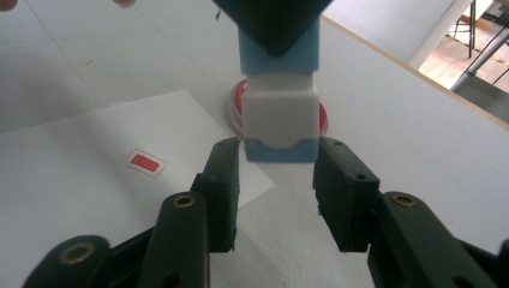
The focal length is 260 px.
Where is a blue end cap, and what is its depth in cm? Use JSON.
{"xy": [301, 153], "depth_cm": 8.3}
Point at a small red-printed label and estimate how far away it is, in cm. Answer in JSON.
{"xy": [141, 160], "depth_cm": 15.1}
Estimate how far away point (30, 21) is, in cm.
21.5
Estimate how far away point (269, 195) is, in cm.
15.9
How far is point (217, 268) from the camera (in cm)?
12.2
